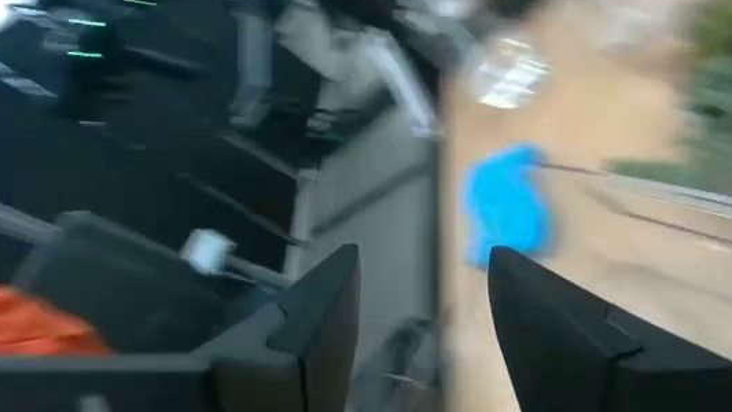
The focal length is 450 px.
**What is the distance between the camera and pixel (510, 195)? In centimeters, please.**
37.8 cm

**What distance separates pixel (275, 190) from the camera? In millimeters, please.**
2656 mm

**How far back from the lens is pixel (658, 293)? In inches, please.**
10.4 in

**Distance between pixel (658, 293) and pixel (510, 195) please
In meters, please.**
0.141 m

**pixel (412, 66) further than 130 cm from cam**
no

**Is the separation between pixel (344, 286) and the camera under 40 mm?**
no

